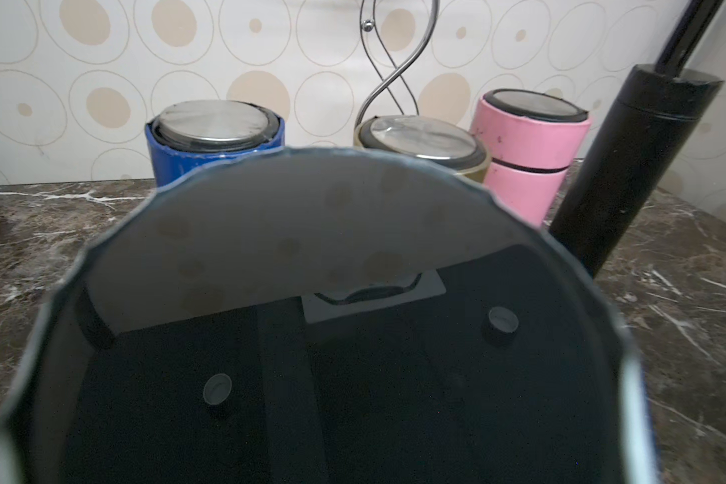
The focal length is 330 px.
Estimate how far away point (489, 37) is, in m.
0.562
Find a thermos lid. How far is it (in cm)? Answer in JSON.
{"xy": [199, 125], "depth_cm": 14.6}
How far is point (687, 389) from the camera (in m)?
0.300
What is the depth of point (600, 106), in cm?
67.2
